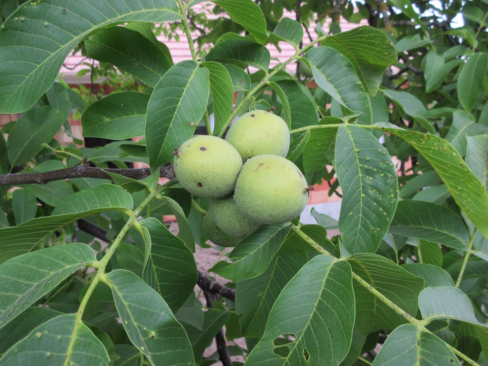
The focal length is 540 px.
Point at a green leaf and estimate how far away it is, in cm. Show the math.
Pixel: (364, 188)
Edge pixels: (360, 127), (369, 252)
Span in pixels = sqrt((369 - 360)^2 + (252 - 127)^2) = 125 px
Actual span: about 8.7 cm
Depth = focal length * actual span / span in pixels = 540 * 8.7 / 125 = 37.6 cm
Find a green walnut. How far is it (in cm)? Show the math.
Pixel: (270, 189)
Edge pixels: (238, 181), (307, 199)
Span in pixels = sqrt((307 - 238)^2 + (199 - 181)^2) = 71 px
Actual span: about 4.6 cm
Depth = focal length * actual span / span in pixels = 540 * 4.6 / 71 = 35.0 cm
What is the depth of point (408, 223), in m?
0.459
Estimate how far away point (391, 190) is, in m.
0.364
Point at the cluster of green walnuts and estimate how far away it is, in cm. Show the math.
Pixel: (243, 177)
Edge pixels: (202, 221), (289, 146)
Span in pixels = sqrt((289 - 202)^2 + (221 - 146)^2) = 115 px
Actual span: about 7.7 cm
Depth = focal length * actual span / span in pixels = 540 * 7.7 / 115 = 36.2 cm
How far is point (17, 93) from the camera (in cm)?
33.7
